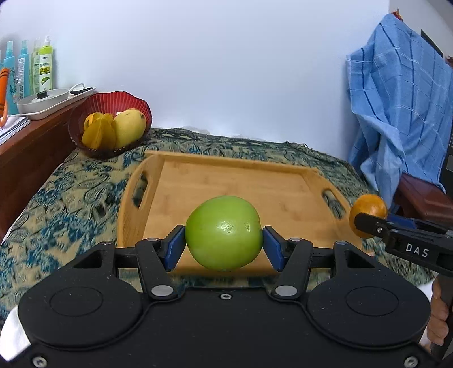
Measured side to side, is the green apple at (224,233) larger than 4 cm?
Yes

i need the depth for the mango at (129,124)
41.6 cm from the camera.

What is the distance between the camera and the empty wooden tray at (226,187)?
Close to 37.7 cm.

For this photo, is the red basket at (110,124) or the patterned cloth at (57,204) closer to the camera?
The patterned cloth is closest.

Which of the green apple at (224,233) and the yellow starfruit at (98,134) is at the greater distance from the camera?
Looks like the yellow starfruit.

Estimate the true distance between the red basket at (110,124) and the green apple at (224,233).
Just about 37.5 cm.

